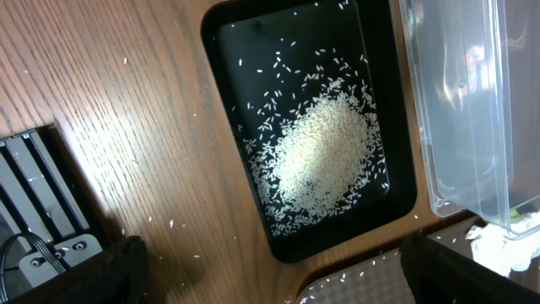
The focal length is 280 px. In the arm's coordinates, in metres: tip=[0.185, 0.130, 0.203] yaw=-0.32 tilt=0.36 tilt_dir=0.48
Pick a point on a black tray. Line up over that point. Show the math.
Black tray: at (246, 25)
Spot straight below the gripper: (220, 145)
Gap right in the image ~ 0.029 m
Gap up in the image ~ 0.123 m
Image right, in the arm's axes = (cos(yaw), sin(yaw)) = (cos(-0.32), sin(-0.32)) = (0.949, -0.315)
Image up, in the arm's axes = (-sin(yaw), cos(yaw)) = (0.315, 0.949)
Move = gap right * image right + gap up * image up = 0.029 * (0.949, -0.315) + 0.123 * (0.315, 0.949) = (0.066, 0.108) m
Target = tip + move = (0.185, 0.130) + (0.066, 0.108) = (0.251, 0.238) m
Length of the move = sqrt(0.066**2 + 0.108**2) = 0.127 m
Lined up before moving (within 0.02 m)? 0.127 >= 0.02, so no
